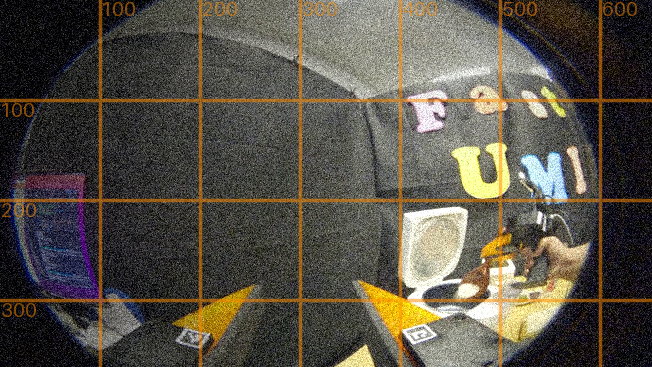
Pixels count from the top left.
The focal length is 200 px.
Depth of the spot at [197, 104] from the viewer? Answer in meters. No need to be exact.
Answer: 0.51 metres.
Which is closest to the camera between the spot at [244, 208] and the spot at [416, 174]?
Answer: The spot at [244, 208].
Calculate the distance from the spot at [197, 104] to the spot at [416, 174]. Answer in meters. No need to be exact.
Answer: 1.15 metres.
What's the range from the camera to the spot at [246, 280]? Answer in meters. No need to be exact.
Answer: 0.55 metres.
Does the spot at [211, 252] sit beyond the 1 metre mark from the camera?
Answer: No.
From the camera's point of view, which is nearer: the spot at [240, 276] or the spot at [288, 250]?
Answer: The spot at [240, 276].
